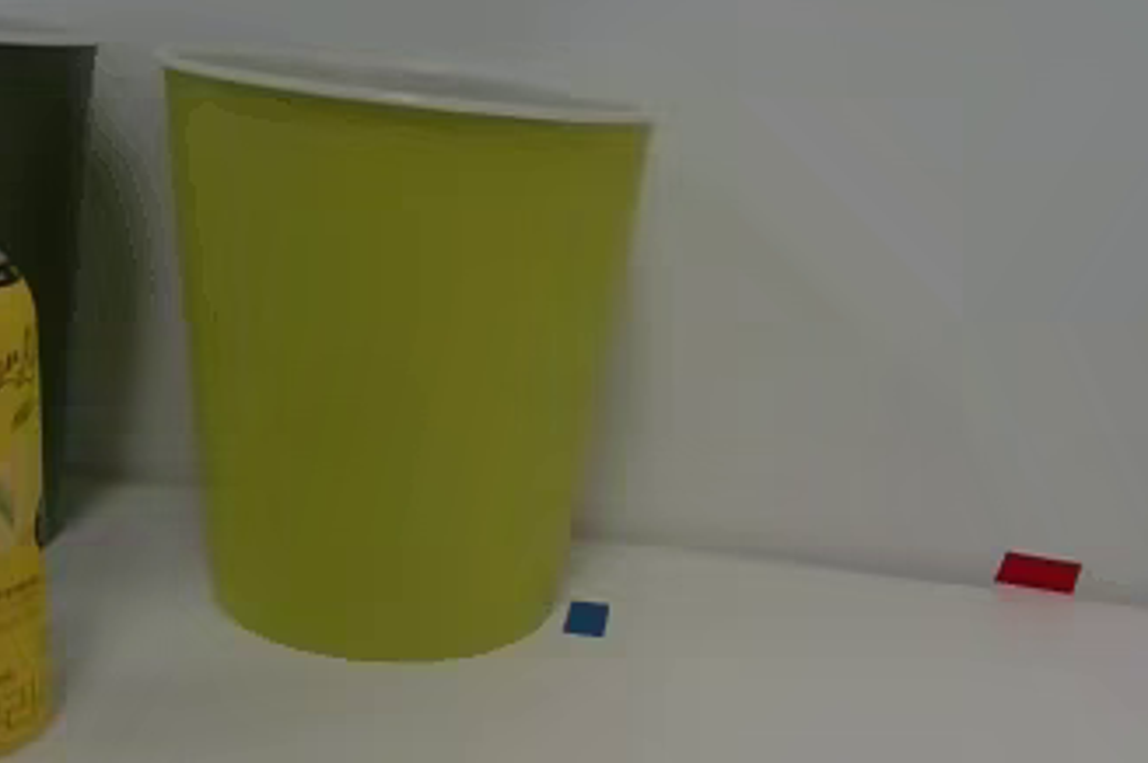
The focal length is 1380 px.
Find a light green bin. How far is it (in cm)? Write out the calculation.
Location: (400, 348)
Opposite edges: (189, 340), (592, 392)
Size in pixels = sqrt((592 - 189)**2 + (392 - 340)**2) = 406 px
True size ~ 16.6 cm
Distance from the camera = focal length * true size / size in pixels = 1380 * 16.6 / 406 = 56.4 cm
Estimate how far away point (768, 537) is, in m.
0.748
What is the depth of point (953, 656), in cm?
66.4
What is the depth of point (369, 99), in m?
0.472
